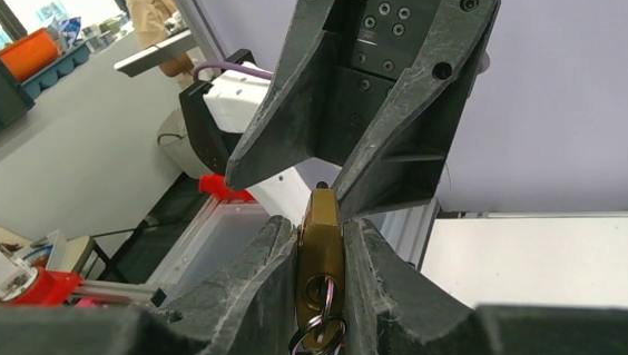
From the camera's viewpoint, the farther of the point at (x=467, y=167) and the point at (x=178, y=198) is the point at (x=178, y=198).
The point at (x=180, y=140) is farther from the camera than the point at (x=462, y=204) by 1.9m.
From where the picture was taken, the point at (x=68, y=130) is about 2.4m away.
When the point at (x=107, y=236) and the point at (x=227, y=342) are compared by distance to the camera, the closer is the point at (x=227, y=342).
